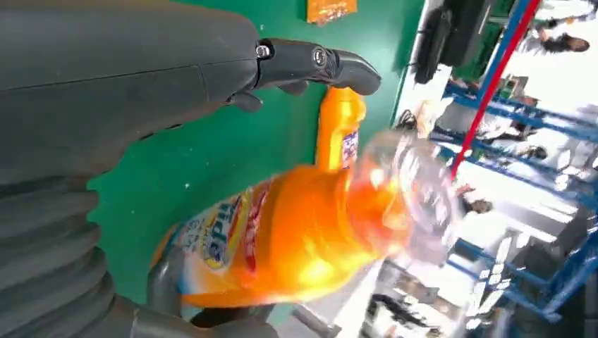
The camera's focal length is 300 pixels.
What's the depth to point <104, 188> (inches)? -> 11.1
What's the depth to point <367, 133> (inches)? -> 30.0
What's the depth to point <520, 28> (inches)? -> 77.9
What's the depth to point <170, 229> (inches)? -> 14.3
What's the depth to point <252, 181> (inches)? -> 18.3
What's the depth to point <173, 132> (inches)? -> 12.5
